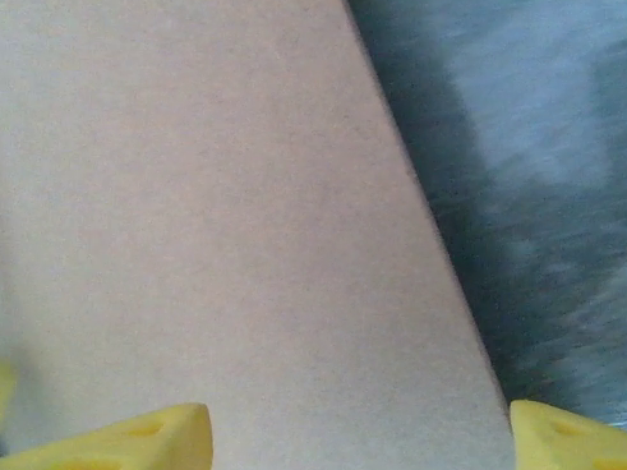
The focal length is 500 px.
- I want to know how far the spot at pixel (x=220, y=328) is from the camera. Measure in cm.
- Roughly 16.4 cm from the viewpoint.
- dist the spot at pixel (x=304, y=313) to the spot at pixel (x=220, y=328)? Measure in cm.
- I'd say 3.6 cm.
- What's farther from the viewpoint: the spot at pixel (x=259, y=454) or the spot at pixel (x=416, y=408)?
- The spot at pixel (x=259, y=454) is the farther one.
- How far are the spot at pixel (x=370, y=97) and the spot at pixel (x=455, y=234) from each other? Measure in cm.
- Estimated: 3.7 cm.
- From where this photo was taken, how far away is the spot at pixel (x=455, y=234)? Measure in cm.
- The camera is 11.2 cm from the spot at pixel (x=455, y=234).
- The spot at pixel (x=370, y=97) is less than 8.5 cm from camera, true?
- no
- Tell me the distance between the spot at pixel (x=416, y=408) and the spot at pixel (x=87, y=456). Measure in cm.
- 8.3 cm
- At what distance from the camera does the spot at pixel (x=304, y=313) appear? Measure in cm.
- Depth: 14.3 cm.
